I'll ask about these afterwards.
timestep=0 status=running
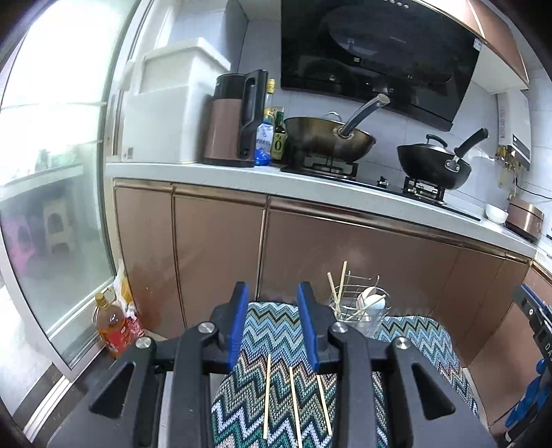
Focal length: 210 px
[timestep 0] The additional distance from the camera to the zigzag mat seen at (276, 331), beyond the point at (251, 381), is 13.7 cm.
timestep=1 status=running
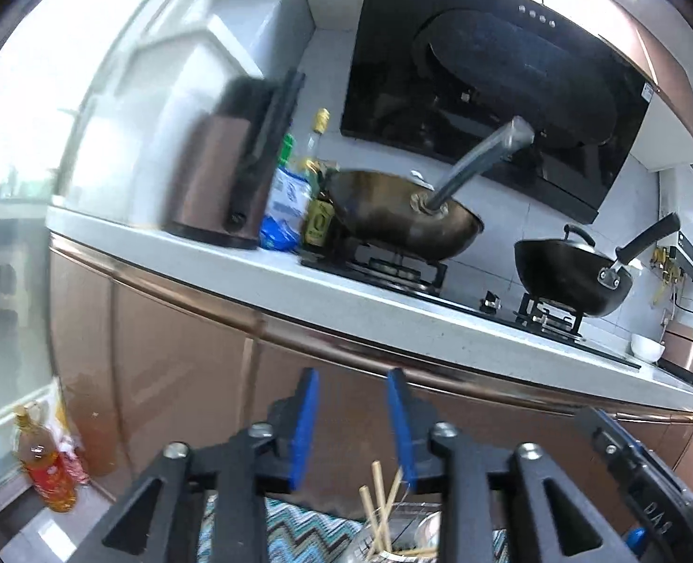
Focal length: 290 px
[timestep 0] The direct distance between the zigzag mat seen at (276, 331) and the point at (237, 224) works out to 27.9 cm.
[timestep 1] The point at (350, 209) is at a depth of 51.8 cm.
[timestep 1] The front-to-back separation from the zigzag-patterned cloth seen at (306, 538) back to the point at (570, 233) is 25.1 cm.
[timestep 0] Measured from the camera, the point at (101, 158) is 63.4 cm away.
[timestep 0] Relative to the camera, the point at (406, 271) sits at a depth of 48.7 cm.
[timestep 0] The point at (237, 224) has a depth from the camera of 52.1 cm.
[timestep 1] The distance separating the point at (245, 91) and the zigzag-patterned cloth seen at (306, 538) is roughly 64.3 cm.
